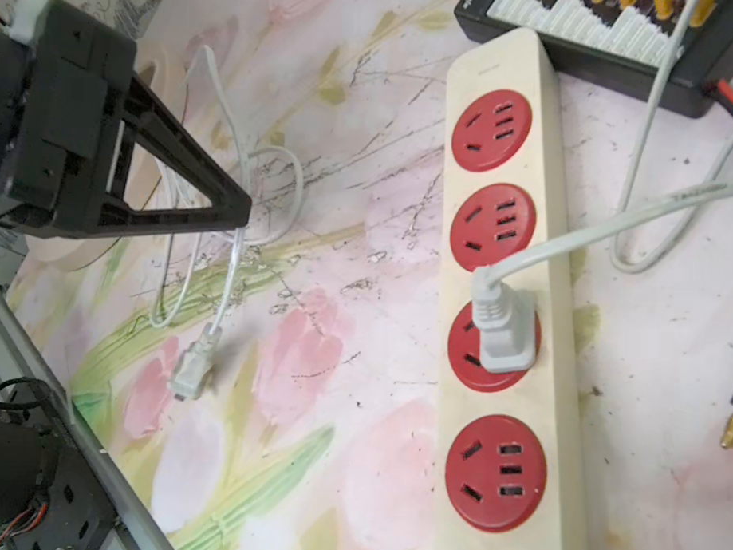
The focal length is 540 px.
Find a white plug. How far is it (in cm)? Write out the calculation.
Location: (504, 329)
Edge pixels: (502, 281), (510, 372)
Apparent span = sqrt((510 - 502)**2 + (372 - 281)**2) = 91 px
True span ~ 3.1 cm
Distance = focal length * true span / apparent span = 540 * 3.1 / 91 = 18.4 cm
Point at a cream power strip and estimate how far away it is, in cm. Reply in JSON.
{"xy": [556, 405], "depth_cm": 18.3}
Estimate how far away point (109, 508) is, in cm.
34.2
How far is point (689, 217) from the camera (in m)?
0.20
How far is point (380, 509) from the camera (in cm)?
24.0
